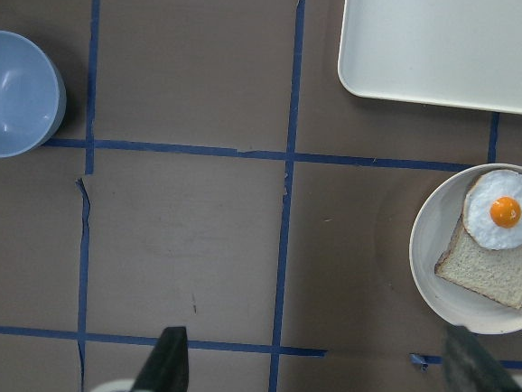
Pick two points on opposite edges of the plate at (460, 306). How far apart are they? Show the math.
Actual span: about 19.8 cm
Edges: (487, 164), (487, 333)
Span in the image = 333 - 164 = 169 px
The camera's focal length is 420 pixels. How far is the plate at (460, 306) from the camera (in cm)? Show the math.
Depth = focal length * actual span / span in the image = 420 * 19.8 / 169 = 49.2 cm
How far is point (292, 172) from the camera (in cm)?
50.4
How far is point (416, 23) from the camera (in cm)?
49.0
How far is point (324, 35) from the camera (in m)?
0.493
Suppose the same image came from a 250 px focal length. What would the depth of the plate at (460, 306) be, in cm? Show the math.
Depth = focal length * actual span / span in the image = 250 * 19.8 / 169 = 29.3 cm
